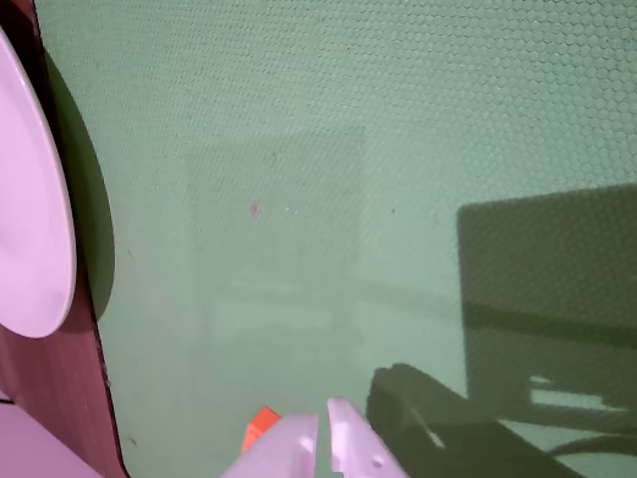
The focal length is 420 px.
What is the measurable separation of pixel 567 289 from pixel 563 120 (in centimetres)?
3.5

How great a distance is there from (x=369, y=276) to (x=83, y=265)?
6.31 inches

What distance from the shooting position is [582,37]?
8.5 centimetres

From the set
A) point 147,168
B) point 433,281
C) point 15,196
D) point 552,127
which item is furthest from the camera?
point 15,196

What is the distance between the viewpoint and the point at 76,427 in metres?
0.288

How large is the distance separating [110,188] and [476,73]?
14.6 cm

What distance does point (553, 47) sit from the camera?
87 millimetres

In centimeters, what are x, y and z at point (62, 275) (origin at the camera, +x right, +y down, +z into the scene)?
(-11.7, 1.7, 18.3)

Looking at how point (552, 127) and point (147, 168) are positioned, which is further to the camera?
point (147, 168)

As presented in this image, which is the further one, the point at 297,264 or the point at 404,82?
the point at 297,264

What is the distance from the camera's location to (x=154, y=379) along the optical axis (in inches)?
8.03

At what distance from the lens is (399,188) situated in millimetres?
110

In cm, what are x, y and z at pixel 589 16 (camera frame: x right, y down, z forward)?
(4.8, -4.0, 8.3)

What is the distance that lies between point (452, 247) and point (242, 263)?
71 mm

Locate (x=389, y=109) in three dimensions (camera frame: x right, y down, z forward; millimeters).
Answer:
(17, -31, 106)

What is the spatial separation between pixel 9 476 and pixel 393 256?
39.0 cm

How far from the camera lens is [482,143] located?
9.8 cm

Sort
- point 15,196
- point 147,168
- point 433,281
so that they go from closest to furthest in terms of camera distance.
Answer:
point 433,281 < point 147,168 < point 15,196

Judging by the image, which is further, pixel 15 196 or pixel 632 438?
pixel 15 196

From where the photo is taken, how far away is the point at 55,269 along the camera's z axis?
193 millimetres

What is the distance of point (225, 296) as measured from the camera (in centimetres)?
15.7

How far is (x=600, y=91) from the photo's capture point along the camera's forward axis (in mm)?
85

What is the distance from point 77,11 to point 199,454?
200 mm
